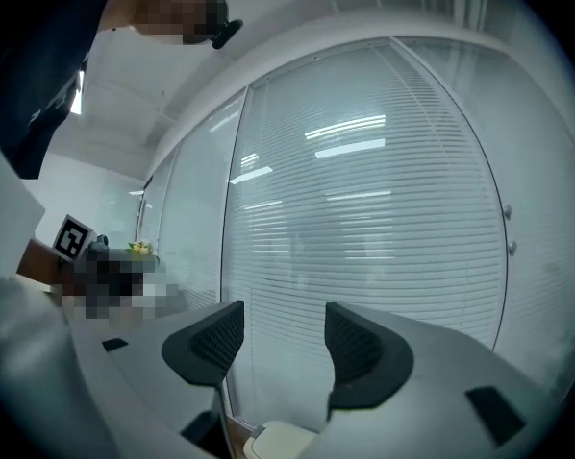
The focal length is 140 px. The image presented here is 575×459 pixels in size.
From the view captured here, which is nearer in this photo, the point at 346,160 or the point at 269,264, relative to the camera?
the point at 346,160

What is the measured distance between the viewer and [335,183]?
422mm

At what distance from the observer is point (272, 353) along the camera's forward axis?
1.513 feet

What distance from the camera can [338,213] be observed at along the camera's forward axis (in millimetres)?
407

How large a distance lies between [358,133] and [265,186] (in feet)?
1.253

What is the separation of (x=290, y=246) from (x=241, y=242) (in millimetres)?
223

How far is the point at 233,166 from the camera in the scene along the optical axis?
0.656 m

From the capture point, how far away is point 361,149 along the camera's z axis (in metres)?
0.391

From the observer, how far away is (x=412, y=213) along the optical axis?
31.1cm

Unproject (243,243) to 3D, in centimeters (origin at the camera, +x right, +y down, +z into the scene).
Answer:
(-17.6, 5.6, 57.0)

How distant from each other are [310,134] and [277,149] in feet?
0.471

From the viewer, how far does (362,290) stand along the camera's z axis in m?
0.352

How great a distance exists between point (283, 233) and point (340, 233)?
19.0 cm

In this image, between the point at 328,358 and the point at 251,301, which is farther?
the point at 251,301

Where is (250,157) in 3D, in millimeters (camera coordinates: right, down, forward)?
(-170, -332, 612)

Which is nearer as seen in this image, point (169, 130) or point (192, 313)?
point (192, 313)

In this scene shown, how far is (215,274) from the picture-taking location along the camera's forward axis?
0.622m
